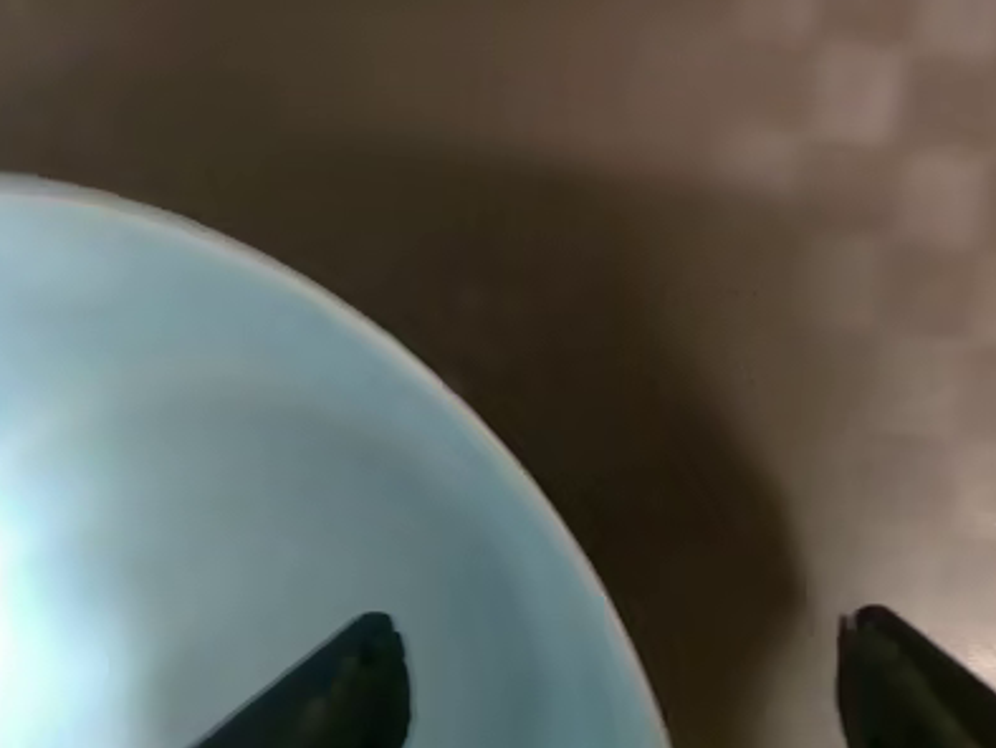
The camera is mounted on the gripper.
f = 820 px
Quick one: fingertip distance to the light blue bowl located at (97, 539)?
About 6.7 centimeters
